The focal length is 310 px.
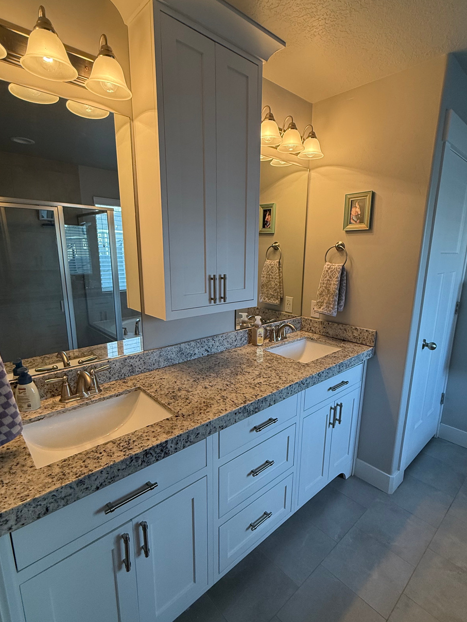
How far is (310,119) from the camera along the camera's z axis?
2.10 meters

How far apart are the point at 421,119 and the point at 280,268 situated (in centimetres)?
111

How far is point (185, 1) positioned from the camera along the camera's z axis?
1149 millimetres

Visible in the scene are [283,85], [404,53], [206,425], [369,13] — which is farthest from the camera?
[283,85]

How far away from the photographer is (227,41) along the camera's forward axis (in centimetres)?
130

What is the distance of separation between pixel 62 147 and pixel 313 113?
1645 mm

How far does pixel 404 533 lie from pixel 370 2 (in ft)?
8.21

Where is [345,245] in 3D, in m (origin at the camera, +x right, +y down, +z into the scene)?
(0.73, -0.42, 1.99)

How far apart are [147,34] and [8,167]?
0.68 meters

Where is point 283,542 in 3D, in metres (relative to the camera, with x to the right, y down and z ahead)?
(0.27, 1.22, 1.57)

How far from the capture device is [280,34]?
143cm

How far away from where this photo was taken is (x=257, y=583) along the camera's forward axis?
1366 millimetres

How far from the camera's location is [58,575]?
31.9 inches

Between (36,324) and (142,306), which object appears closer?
(36,324)

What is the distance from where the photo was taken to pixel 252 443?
1262 millimetres

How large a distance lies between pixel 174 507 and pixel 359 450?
1489 millimetres

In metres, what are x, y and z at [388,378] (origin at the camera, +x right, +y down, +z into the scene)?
(0.96, 0.42, 1.85)

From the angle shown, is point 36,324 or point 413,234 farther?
point 413,234

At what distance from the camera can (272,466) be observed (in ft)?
4.56

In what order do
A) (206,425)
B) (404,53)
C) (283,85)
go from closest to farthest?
(206,425)
(404,53)
(283,85)

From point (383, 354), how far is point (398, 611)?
47.5 inches

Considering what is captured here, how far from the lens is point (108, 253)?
1334 millimetres

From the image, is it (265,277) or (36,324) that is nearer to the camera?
(36,324)
